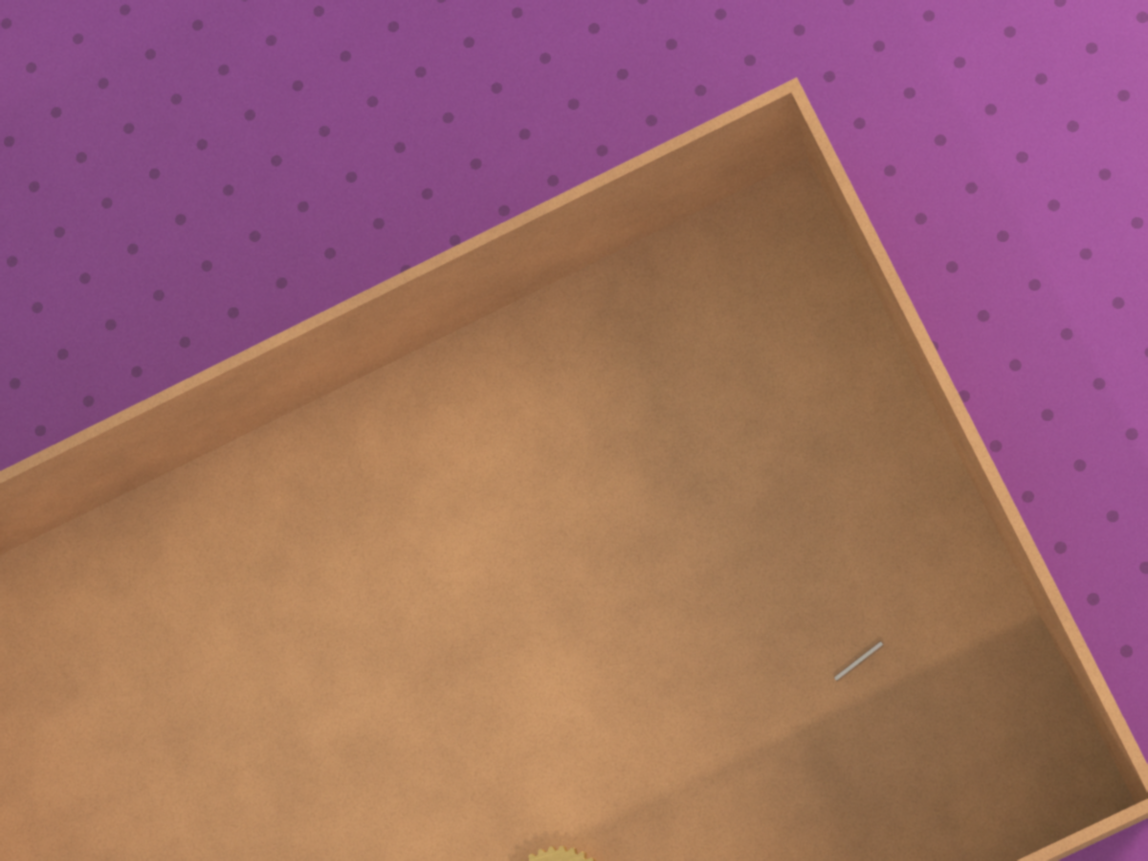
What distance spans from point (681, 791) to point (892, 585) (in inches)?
6.09

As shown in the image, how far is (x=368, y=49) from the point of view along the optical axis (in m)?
1.54

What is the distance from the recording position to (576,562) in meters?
1.47

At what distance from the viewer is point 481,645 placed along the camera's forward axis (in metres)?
1.47

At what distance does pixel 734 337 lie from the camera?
1.48 meters

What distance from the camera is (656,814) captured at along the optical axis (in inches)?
56.54

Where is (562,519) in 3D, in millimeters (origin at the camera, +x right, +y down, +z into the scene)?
(-6, 48, 1473)

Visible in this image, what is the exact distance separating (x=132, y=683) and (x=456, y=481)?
20.9 cm

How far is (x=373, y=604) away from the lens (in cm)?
148.0

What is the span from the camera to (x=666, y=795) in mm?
1437

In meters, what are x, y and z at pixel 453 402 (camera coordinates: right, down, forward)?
(-0.065, -0.015, 1.494)

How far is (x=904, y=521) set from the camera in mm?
1444

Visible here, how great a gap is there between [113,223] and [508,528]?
0.952ft

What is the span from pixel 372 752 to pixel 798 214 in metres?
0.37

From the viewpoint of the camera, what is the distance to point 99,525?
1.51 metres

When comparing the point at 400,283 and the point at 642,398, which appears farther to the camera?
the point at 642,398

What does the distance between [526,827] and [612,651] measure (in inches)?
4.04

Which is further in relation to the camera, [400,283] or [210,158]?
[210,158]

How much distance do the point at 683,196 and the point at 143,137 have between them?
0.32m

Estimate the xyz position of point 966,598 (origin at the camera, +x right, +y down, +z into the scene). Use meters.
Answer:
(0.205, 0.088, 1.432)
